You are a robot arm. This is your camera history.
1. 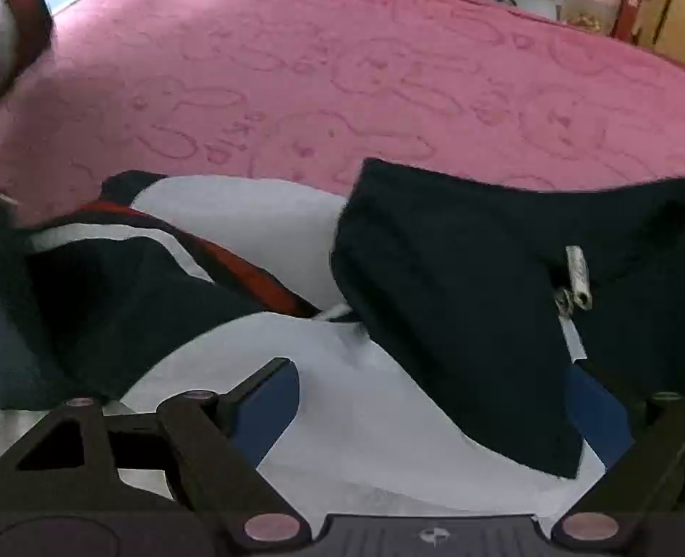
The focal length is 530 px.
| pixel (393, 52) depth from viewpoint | 0.365 metres. |
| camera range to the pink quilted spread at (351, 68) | 0.355 metres. |
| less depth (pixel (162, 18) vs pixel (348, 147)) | Pixel (348, 147). |
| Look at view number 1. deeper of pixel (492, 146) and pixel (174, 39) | Pixel (174, 39). |
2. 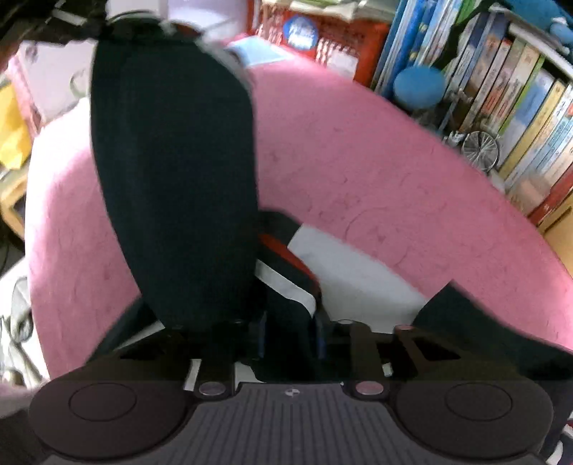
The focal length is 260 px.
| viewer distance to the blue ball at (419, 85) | 0.290 metres. |
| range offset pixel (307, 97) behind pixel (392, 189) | 0.077 metres. |
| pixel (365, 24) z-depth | 0.297 metres. |
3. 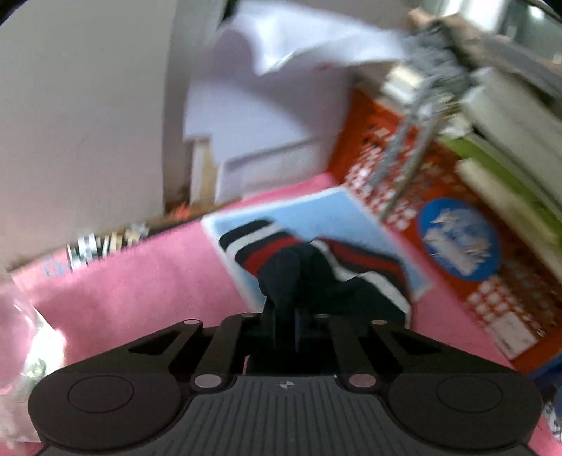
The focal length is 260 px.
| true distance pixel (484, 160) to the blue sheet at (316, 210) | 0.177 metres. |
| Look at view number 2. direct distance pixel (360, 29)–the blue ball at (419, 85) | 0.141 metres. |
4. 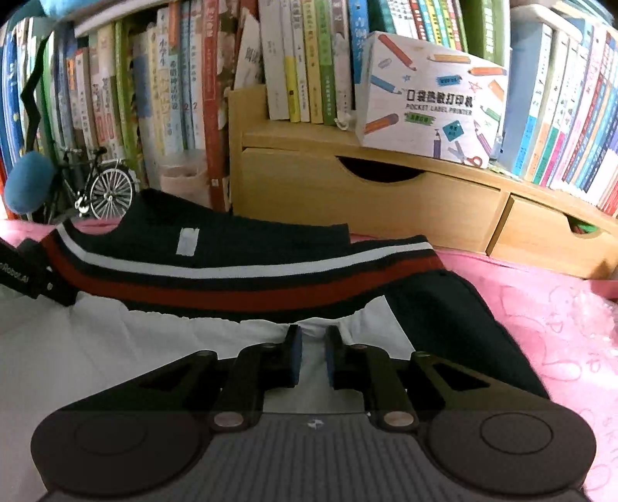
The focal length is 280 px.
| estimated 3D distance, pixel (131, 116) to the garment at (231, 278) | 0.231 metres. |
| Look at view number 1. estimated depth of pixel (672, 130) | 0.313 metres. |
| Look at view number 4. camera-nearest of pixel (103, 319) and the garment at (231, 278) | Pixel (103, 319). |
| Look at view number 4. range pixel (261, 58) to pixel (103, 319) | 0.258 metres. |
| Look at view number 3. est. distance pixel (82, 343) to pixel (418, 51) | 0.365 metres. |
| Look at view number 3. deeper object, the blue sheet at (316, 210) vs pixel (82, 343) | The blue sheet at (316, 210). |
